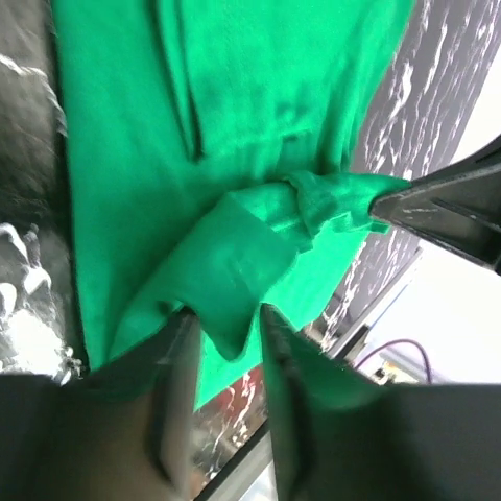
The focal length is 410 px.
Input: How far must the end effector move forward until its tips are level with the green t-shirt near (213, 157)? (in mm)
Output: 62
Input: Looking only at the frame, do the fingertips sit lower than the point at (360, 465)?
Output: no
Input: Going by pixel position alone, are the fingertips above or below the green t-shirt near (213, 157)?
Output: below
